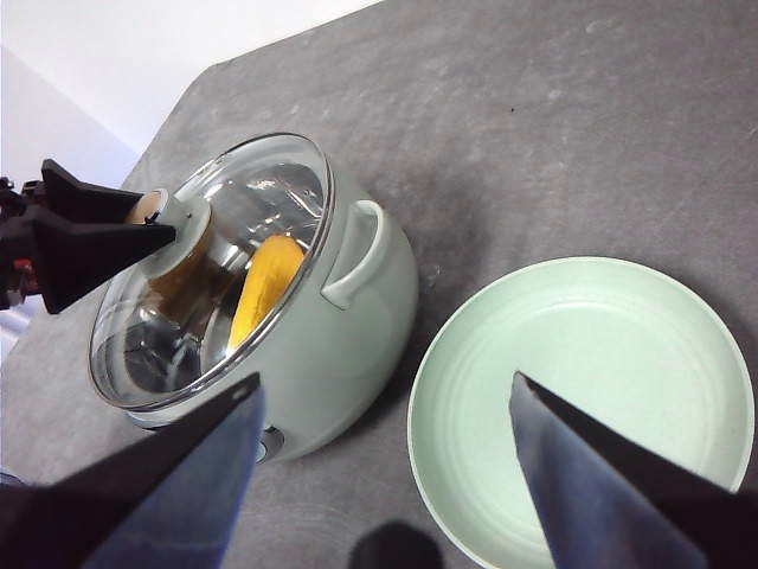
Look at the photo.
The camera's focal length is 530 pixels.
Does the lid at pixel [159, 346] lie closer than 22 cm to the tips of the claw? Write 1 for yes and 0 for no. 0
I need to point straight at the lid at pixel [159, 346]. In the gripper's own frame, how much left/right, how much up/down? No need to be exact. 20 cm to the left, 15 cm down.
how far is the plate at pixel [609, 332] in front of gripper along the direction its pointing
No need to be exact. 19 cm.
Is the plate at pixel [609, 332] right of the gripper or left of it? Right.
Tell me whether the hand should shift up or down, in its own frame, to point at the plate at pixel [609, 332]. Down.
